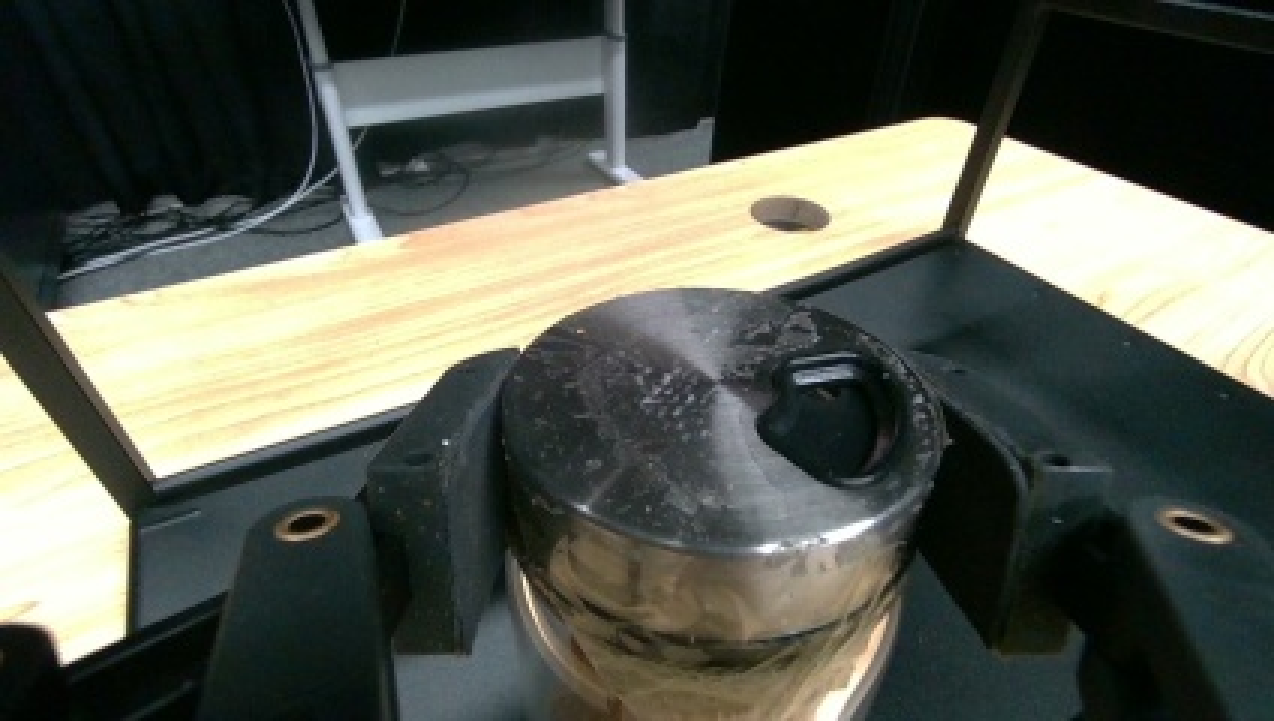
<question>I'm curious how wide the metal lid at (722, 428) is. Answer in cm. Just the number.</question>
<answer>4.4</answer>
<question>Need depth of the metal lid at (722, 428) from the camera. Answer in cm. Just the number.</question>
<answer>6.9</answer>
